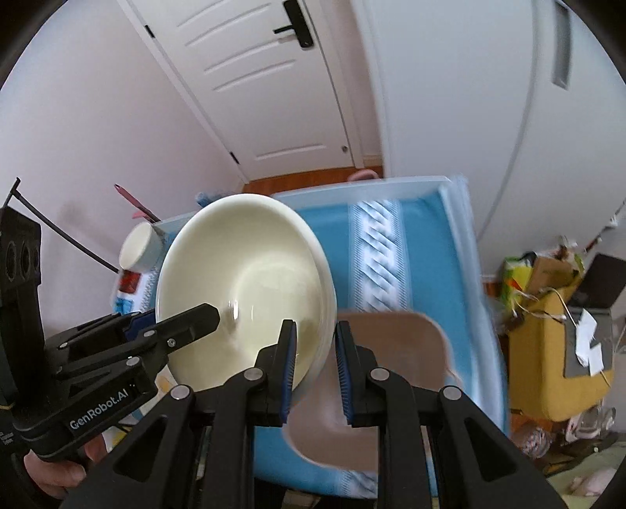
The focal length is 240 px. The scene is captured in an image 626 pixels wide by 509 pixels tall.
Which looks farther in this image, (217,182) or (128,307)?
(217,182)

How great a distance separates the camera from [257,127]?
3.905 feet

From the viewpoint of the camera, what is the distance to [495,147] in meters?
0.348

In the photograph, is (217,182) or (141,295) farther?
(217,182)

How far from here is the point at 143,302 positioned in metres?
0.395

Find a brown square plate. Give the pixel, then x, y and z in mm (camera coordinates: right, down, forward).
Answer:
[404,346], at (91, 82, 221)

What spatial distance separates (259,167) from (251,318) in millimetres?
1549

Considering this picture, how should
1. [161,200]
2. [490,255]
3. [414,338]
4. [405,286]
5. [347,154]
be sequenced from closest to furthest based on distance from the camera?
[414,338] < [405,286] < [490,255] < [161,200] < [347,154]

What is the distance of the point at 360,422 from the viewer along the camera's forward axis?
63mm

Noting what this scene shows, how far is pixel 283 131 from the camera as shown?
121.3 cm

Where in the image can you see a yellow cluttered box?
[555,352]

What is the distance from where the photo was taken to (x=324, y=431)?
210 millimetres

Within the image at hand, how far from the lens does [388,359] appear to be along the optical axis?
0.755 feet

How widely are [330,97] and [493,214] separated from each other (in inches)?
36.02

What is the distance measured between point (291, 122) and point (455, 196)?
1.178m

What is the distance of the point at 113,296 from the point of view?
0.387 m

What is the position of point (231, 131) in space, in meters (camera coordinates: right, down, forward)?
(-0.496, -0.792, 1.218)

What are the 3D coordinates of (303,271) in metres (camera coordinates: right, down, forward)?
(-0.007, 0.004, 0.148)

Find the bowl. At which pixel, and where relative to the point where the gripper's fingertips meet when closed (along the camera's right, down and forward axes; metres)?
[241, 281], offset (-0.052, -0.025, 0.036)

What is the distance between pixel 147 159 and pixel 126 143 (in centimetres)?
14.8
